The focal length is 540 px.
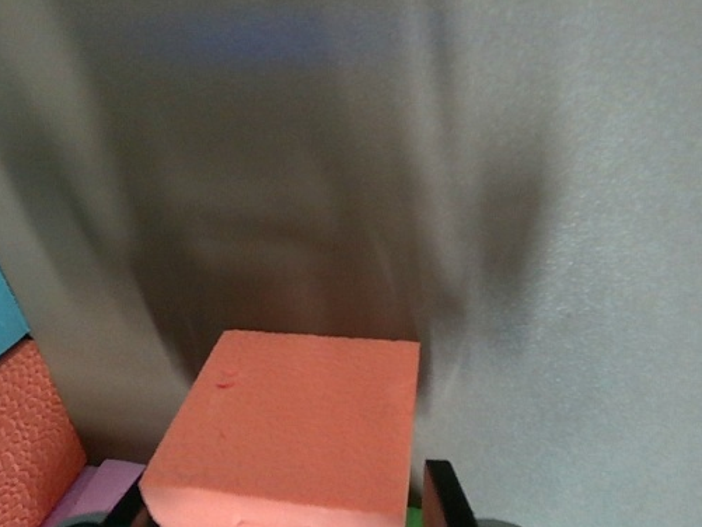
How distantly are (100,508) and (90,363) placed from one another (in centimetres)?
5.4

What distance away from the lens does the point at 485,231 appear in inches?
5.46

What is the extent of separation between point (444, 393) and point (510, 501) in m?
0.052

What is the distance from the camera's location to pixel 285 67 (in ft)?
0.419

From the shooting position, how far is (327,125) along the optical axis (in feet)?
0.434

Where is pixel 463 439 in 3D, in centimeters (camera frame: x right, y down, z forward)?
(3.6, 5.6, 17.2)

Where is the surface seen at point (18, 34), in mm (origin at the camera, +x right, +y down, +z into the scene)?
(-82, -56, 134)

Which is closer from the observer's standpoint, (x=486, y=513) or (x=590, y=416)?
(x=590, y=416)

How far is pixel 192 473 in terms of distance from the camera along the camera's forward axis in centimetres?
11.5

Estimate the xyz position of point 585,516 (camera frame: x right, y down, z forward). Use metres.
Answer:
(0.079, 0.085, 0.179)

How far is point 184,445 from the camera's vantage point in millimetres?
121

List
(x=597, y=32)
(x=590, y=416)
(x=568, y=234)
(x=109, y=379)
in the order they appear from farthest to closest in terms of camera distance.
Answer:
(x=109, y=379) → (x=590, y=416) → (x=568, y=234) → (x=597, y=32)

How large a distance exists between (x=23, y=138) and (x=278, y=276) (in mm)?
79

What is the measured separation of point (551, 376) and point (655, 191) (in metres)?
0.058

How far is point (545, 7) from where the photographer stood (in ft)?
0.374

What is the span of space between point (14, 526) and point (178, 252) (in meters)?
0.112

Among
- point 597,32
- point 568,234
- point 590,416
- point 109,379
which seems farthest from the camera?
point 109,379

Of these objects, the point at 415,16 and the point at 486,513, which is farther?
the point at 486,513

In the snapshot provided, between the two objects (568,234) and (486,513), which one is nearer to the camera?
(568,234)

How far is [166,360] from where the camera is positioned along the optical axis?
0.177 metres

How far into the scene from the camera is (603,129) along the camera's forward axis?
123 mm

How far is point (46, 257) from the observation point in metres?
0.165

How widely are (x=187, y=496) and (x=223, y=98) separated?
92mm
